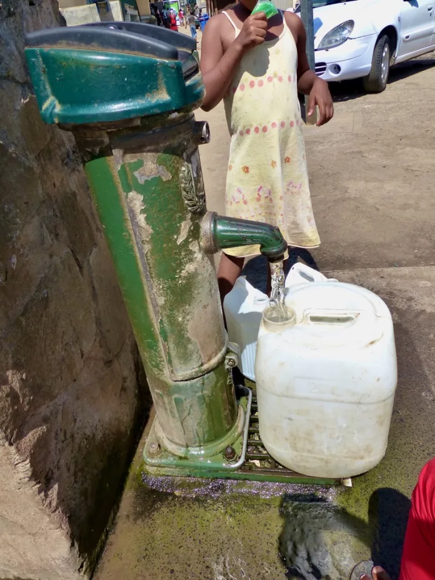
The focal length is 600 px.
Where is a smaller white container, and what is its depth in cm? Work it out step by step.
Pixel: (252, 310)
Opposite edges: (234, 342), (297, 262)
Size in the image = √((297 - 234)² + (342 - 262)²) = 102 px
Real size ≈ 25.4 cm
Distance from the camera = focal length × real size / size in the image = 600 × 25.4 / 102 = 149.4 cm
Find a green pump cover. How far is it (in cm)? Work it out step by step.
Pixel: (112, 72)
Opposite edges: (30, 72), (198, 70)
Size in the image = √((198 - 30)² + (72 - 70)²) = 168 px
Real size ≈ 25.8 cm
Distance from the camera = focal length × real size / size in the image = 600 × 25.8 / 168 = 92.1 cm
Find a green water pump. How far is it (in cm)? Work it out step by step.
Pixel: (157, 222)
Opposite edges: (104, 22), (219, 472)
Size in the image = √((219 - 104)² + (472 - 22)²) = 464 px
Real size ≈ 81.4 cm
Distance from the camera = focal length × real size / size in the image = 600 × 81.4 / 464 = 105.3 cm
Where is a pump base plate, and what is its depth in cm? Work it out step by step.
Pixel: (226, 469)
Opposite edges: (144, 455), (348, 482)
Size in the image = √((348 - 144)² + (482 - 455)²) = 206 px
Real size ≈ 45.5 cm
Distance from the camera = focal length × real size / size in the image = 600 × 45.5 / 206 = 132.5 cm
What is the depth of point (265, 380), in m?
1.156
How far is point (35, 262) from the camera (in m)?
1.070
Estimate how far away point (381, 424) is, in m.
1.151
